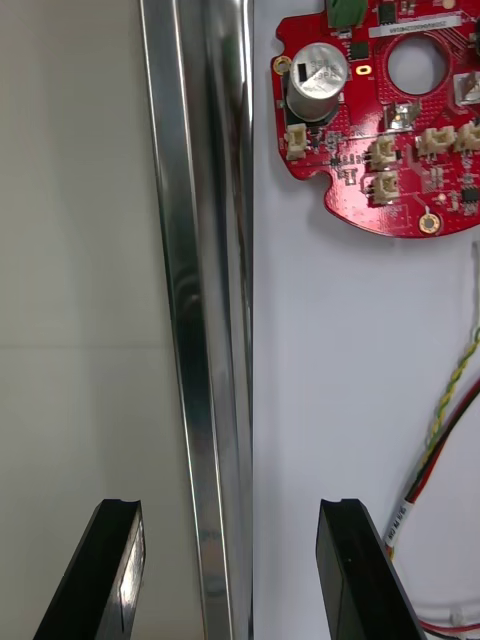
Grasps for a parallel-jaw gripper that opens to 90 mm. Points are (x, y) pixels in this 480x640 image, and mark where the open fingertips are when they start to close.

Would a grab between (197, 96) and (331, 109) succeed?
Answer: No

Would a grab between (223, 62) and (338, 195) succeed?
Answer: No

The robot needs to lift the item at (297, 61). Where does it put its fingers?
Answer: [[241, 93], [382, 109]]

